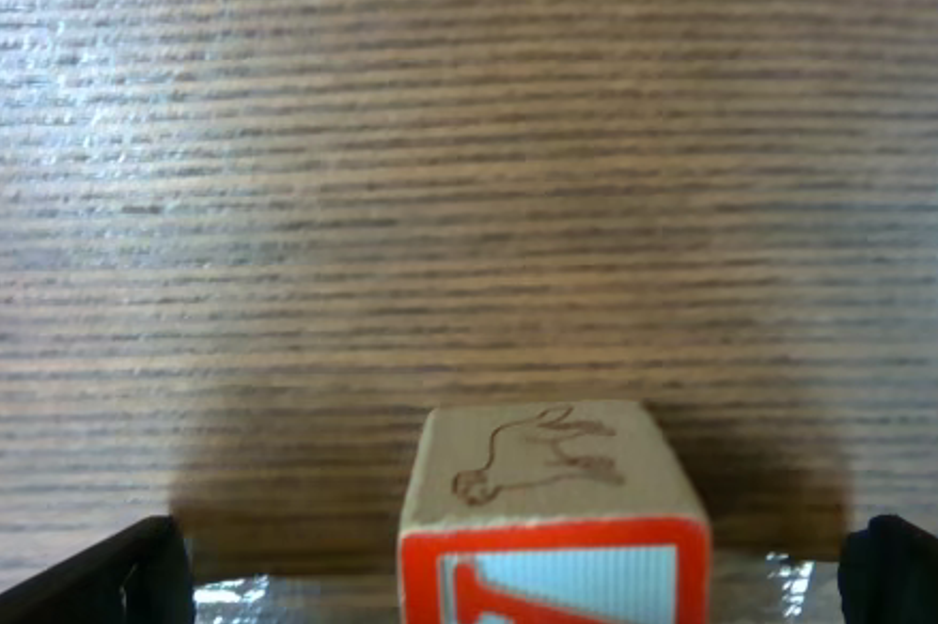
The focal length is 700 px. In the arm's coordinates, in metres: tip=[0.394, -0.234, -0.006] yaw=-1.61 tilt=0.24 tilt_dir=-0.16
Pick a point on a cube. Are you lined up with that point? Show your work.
Cube: pixel (556, 528)
Where the gripper would land: (519, 554)
Error right in the picture ≈ 0.003 m
Error up in the picture ≈ 0.019 m
Picture right, in the arm's axes = (cos(yaw), sin(yaw)) = (cos(-1.61), sin(-1.61)) = (-0.039, -0.999)
Picture up, in the arm's axes = (-sin(yaw), cos(yaw)) = (0.999, -0.039)
Move = error right × picture right + error up × picture up = 0.003 × (-0.039, -0.999) + 0.019 × (0.999, -0.039) = (0.019, -0.004) m
Goal = tip + move = (0.394, -0.234) + (0.019, -0.004) = (0.413, -0.238) m
Length of the move = √(0.019² + (-0.004)²) = 0.019 m
Lined up (within 0.02 m)? 0.019 < 0.02, so yes
